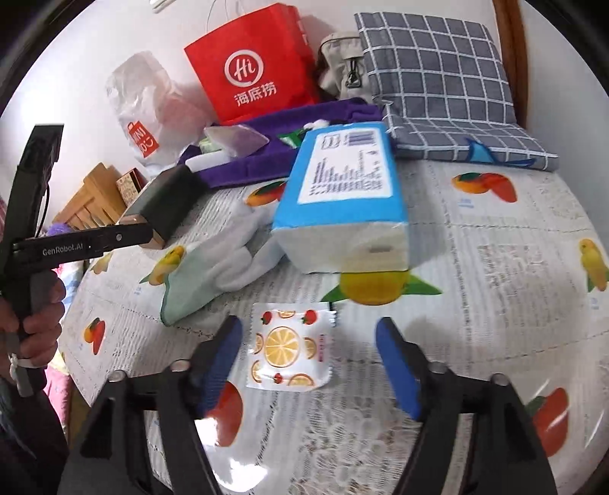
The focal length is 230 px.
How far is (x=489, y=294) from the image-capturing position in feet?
0.438

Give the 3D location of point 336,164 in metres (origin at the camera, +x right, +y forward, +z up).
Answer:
(0.022, 0.176, 0.075)

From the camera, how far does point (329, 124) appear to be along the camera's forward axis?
13.56 inches

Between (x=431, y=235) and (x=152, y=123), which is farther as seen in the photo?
(x=152, y=123)

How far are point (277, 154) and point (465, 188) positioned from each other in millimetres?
226

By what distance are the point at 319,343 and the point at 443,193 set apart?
0.608 ft

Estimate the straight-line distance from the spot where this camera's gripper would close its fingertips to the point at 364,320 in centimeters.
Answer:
4.4

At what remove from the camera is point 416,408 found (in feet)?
0.197

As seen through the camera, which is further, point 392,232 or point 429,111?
point 429,111

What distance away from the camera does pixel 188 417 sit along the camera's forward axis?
1.98 inches

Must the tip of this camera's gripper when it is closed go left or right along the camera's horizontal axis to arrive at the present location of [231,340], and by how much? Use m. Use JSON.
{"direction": "left", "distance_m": 0.037}

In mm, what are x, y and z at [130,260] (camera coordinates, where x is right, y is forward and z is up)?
(-289, 301, -2)

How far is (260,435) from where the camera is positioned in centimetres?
12.0

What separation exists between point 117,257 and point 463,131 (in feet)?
1.977

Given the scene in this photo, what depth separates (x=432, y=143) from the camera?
0.224 m

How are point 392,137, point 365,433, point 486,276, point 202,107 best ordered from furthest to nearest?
1. point 202,107
2. point 392,137
3. point 486,276
4. point 365,433

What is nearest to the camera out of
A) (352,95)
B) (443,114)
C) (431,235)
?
(431,235)

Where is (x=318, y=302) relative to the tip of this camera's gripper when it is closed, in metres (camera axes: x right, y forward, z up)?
(0.006, 0.041, 0.005)

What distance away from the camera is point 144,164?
0.489 meters

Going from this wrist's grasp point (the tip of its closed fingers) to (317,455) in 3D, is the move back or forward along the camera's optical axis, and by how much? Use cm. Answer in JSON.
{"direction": "back", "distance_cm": 2.5}

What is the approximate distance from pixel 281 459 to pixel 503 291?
193 millimetres

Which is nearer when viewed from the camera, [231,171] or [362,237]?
[362,237]

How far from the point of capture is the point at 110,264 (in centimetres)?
32.2

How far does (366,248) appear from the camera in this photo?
0.504 ft

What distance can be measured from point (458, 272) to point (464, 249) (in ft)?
0.079

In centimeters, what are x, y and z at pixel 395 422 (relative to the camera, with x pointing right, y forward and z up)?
(5.0, 10.6, -9.5)

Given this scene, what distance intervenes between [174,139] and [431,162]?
0.514 m
